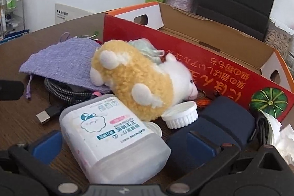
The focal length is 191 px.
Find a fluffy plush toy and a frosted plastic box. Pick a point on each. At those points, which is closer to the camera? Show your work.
Fluffy plush toy: pixel (137, 78), depth ≈ 18.7 cm
Frosted plastic box: pixel (113, 140), depth ≈ 14.1 cm
Comparison: 14.1 < 18.7
Answer: frosted plastic box
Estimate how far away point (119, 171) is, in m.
0.120
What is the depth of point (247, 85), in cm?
22.1
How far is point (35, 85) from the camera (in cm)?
24.5
